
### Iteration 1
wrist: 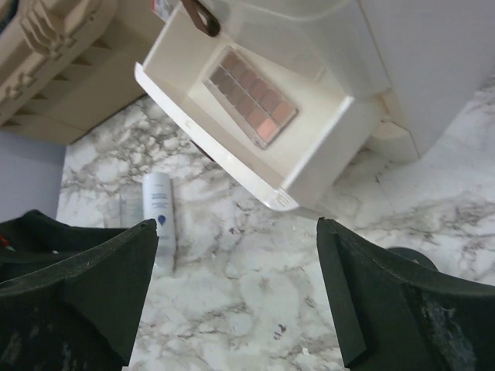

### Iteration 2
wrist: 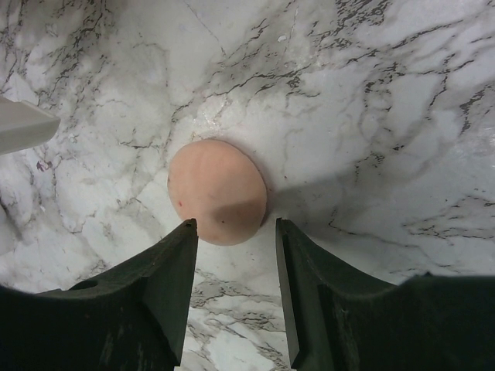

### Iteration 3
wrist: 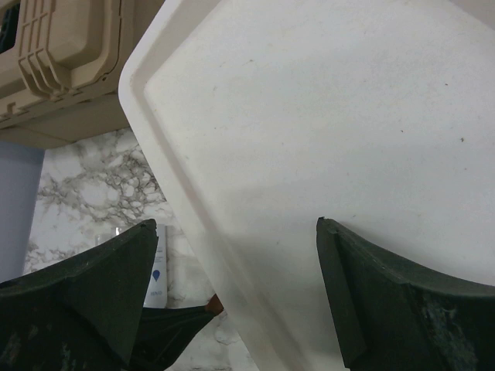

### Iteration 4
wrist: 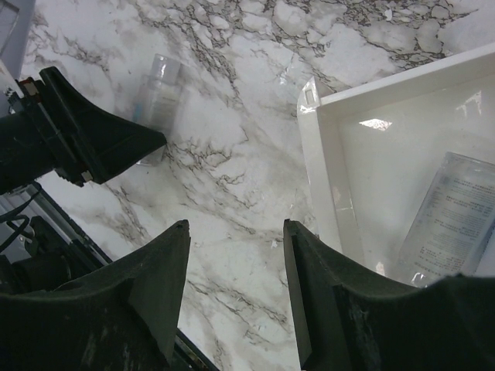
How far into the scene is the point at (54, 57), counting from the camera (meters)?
About 0.43 m
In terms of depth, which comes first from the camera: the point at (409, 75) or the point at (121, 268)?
The point at (121, 268)
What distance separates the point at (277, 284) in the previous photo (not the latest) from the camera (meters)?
About 0.16 m
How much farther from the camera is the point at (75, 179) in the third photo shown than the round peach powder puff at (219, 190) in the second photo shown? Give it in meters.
0.48 m
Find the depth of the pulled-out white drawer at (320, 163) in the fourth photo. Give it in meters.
About 0.20 m
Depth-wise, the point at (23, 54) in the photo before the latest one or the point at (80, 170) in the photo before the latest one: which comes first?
The point at (23, 54) in the photo before the latest one
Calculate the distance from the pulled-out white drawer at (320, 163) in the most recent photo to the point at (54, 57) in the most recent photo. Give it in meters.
About 0.44 m
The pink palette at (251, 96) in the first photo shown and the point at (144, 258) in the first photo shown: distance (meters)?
About 0.23 m
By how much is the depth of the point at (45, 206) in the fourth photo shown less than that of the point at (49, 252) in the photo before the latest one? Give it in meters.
0.15 m
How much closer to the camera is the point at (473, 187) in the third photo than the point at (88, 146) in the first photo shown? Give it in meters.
0.56 m
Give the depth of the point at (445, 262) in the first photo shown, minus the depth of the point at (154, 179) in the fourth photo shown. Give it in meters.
-0.10 m
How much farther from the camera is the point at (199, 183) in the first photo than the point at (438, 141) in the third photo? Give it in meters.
0.33 m
